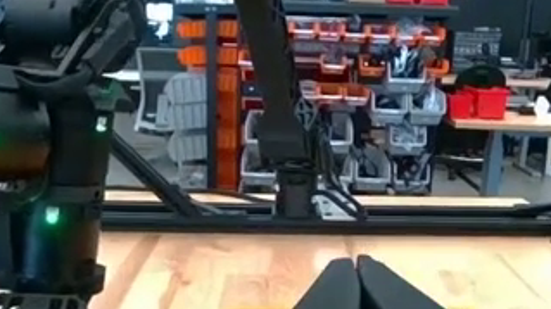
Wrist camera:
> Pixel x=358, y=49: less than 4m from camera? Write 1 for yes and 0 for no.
1
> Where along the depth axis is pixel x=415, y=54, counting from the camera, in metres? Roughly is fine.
2.16m
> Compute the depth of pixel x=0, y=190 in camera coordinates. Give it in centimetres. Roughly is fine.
32cm
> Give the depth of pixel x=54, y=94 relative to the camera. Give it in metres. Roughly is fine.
0.33m
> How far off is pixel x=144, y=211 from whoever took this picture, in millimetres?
752mm
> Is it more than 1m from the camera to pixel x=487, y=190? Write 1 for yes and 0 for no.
1
